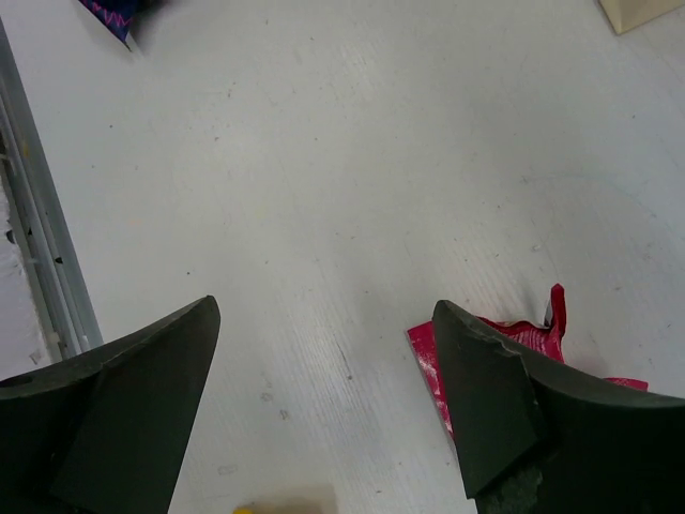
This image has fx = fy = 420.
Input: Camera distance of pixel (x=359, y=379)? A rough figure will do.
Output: roughly 0.25 m
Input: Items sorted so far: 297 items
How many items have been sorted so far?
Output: So far, 297 items have been sorted.
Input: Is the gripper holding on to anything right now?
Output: No, its fingers are open with nothing gripped between them.
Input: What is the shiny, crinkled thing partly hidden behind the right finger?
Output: A red wrapper or packet.
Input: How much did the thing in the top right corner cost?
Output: Can't tell from the photo.
